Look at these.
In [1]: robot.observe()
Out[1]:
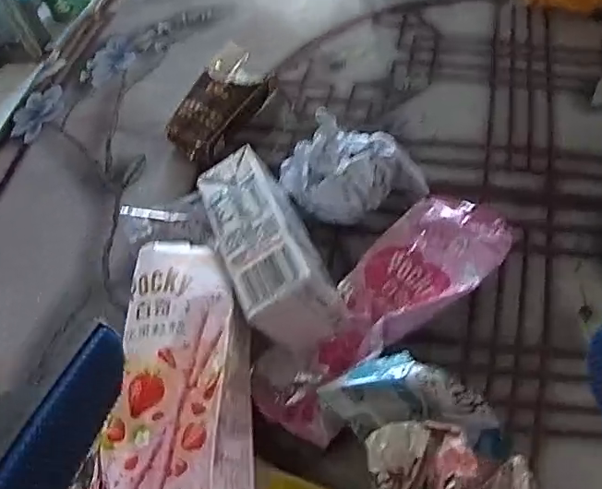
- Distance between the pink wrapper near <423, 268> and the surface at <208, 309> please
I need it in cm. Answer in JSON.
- {"answer_cm": 11.9}
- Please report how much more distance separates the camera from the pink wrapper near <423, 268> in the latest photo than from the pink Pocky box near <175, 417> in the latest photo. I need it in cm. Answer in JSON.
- {"answer_cm": 6.2}
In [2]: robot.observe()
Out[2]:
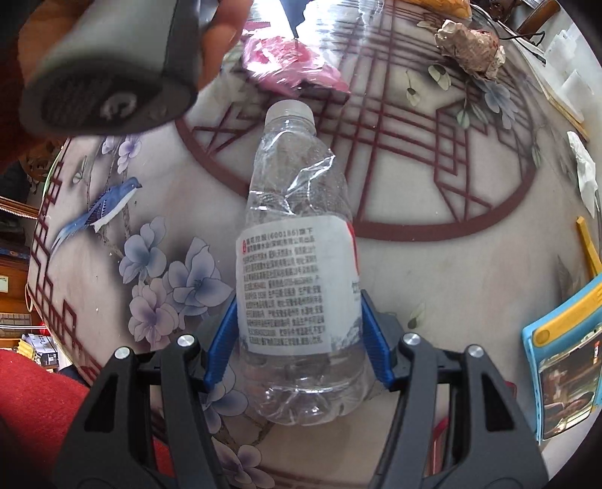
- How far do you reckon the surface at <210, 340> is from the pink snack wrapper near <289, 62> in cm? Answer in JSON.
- {"answer_cm": 19.0}
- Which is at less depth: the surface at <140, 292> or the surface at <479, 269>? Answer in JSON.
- {"answer": "surface at <479, 269>"}
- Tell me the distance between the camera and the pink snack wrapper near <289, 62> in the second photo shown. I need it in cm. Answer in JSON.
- {"answer_cm": 14.4}
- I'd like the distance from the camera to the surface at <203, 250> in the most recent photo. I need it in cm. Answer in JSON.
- {"answer_cm": 14.7}
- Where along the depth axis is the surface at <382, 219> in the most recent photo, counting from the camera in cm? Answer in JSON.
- {"answer_cm": 13.9}
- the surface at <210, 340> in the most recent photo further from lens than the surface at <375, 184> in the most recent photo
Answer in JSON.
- {"answer": false}
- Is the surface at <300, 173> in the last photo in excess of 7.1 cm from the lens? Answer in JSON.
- {"answer": true}
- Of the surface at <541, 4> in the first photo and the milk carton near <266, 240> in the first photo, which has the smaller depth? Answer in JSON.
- {"answer": "milk carton near <266, 240> in the first photo"}
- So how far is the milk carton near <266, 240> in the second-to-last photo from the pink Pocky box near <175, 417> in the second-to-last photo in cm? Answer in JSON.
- {"answer_cm": 9.9}
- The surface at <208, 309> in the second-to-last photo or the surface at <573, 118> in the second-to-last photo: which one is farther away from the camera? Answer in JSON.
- {"answer": "surface at <573, 118> in the second-to-last photo"}
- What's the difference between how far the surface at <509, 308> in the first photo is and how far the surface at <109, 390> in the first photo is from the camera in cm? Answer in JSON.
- {"answer_cm": 19.5}
